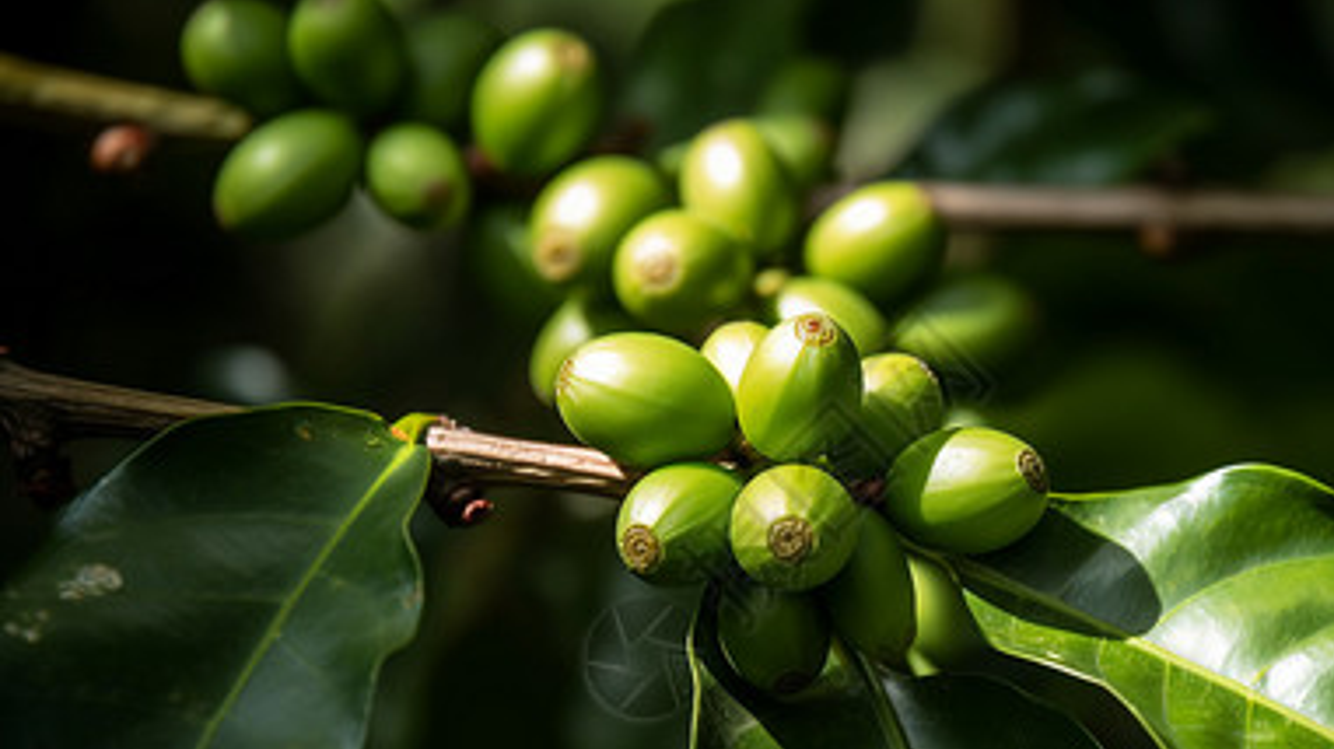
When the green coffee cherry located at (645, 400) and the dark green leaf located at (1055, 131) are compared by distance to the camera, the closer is the green coffee cherry.
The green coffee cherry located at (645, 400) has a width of 1.1 cm.
